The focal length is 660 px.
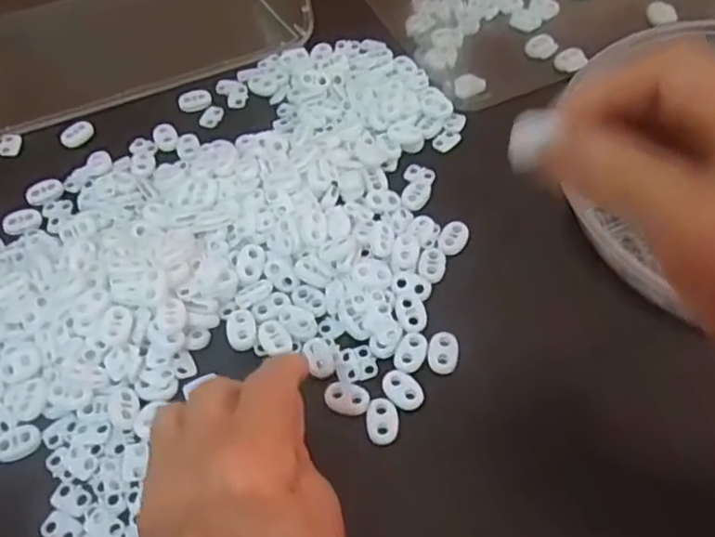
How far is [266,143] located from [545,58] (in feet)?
0.690

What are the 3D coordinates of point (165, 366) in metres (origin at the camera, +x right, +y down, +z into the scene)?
(-0.099, 0.051, 0.342)

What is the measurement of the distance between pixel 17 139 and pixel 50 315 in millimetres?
172

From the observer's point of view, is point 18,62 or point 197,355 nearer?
point 197,355

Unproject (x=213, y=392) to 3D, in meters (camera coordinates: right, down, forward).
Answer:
(-0.057, 0.049, 0.262)

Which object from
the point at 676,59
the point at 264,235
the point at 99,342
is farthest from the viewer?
the point at 264,235

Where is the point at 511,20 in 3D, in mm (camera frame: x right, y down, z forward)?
(116, -187, 501)

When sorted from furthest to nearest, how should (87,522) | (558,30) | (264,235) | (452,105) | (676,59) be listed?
(558,30) > (452,105) > (264,235) > (87,522) > (676,59)

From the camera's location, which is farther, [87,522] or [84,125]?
[84,125]

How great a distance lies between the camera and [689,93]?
0.654ft

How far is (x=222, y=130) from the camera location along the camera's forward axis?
453mm

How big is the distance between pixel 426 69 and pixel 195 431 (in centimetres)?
32.2

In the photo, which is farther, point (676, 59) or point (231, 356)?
point (231, 356)

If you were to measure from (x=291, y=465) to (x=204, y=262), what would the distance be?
159mm

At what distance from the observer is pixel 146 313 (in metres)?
0.350

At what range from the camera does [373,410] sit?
0.326 meters

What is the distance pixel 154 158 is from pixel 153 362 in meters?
0.156

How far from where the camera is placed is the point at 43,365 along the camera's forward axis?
0.339 metres

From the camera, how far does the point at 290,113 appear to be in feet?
1.492

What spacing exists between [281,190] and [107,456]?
17.0 centimetres

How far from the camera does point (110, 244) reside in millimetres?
375

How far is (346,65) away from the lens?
0.475m

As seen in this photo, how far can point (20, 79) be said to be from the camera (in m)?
0.549
